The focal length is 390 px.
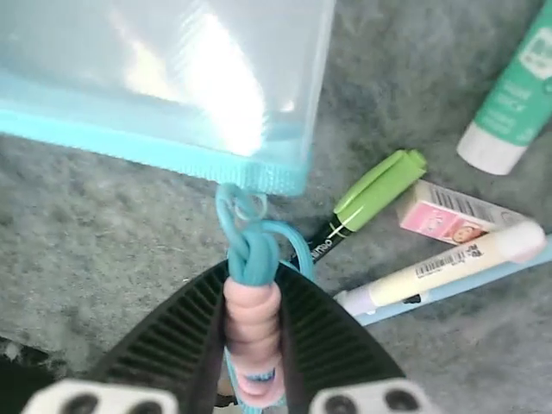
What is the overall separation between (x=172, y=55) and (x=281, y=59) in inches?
1.54

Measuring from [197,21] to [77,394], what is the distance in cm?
11.4

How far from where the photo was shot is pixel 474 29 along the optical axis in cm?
12.7

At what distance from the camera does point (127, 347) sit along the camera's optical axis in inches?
3.44

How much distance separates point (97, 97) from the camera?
0.495 feet

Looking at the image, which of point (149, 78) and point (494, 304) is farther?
point (494, 304)

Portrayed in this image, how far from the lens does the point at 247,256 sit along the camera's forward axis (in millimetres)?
113

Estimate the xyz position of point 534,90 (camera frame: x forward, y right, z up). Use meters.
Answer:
(0.120, 0.081, 0.034)

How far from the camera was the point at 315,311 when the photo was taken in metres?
0.103

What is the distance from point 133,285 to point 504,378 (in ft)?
0.739

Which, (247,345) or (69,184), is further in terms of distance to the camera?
(69,184)

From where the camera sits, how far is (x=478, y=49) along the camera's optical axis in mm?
131

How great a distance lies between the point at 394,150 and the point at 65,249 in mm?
166

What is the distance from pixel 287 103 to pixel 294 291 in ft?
0.234

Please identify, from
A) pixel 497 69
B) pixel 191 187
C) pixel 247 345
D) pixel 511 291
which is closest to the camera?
pixel 247 345

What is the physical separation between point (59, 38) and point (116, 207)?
0.074m

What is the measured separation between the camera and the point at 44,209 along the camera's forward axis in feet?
0.607

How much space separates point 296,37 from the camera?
133mm

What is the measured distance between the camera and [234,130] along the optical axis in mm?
155

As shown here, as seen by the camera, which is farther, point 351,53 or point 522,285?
point 522,285

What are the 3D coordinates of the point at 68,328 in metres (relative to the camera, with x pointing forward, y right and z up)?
(0.241, -0.125, -0.077)

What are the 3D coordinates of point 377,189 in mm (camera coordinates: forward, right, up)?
(155, 42, 5)

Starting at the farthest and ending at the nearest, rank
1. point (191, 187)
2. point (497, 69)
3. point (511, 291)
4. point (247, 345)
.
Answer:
point (511, 291)
point (191, 187)
point (497, 69)
point (247, 345)
